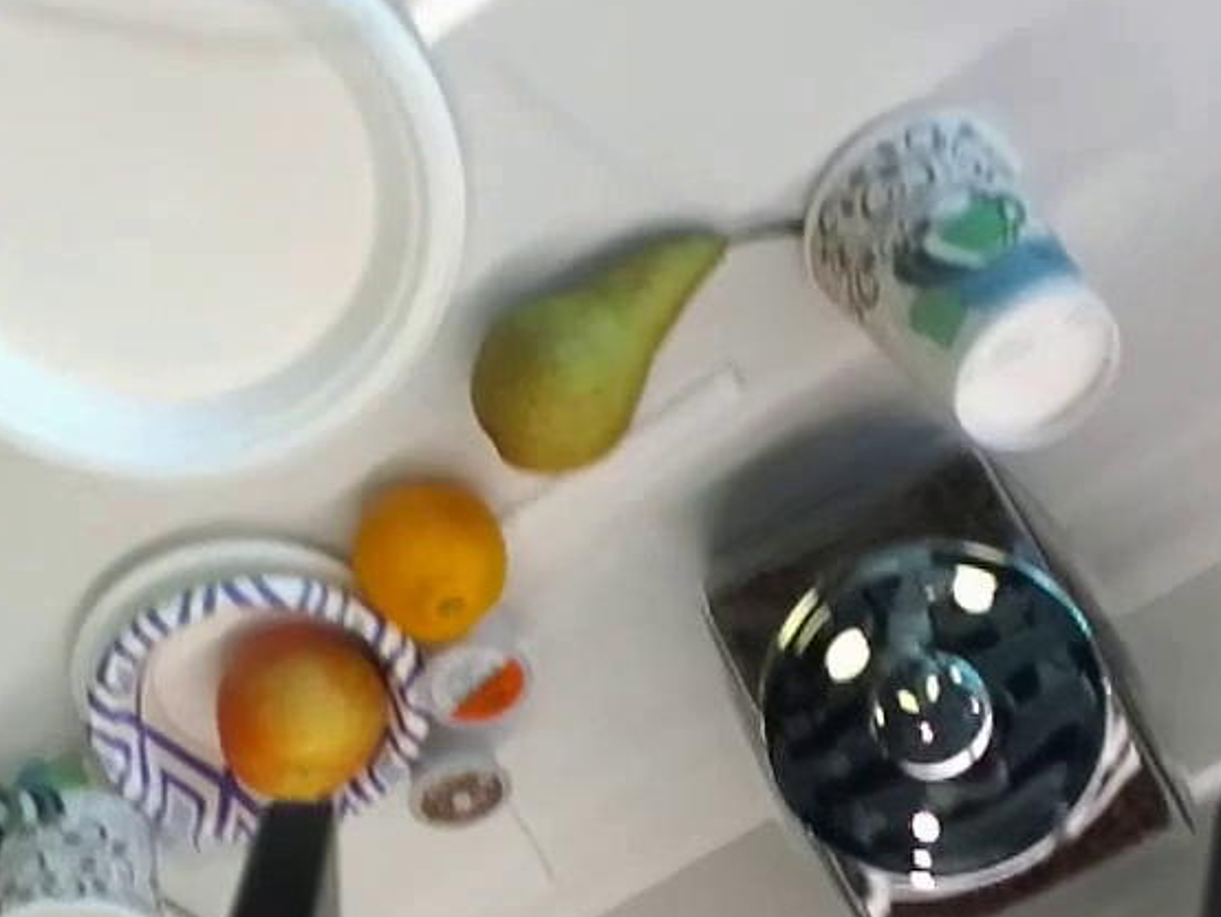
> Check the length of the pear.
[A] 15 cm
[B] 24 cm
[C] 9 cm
C
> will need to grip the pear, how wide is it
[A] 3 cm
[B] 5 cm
B
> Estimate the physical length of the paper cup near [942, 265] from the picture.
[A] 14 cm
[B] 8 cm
A
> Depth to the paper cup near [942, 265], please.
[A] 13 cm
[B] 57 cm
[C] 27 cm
B
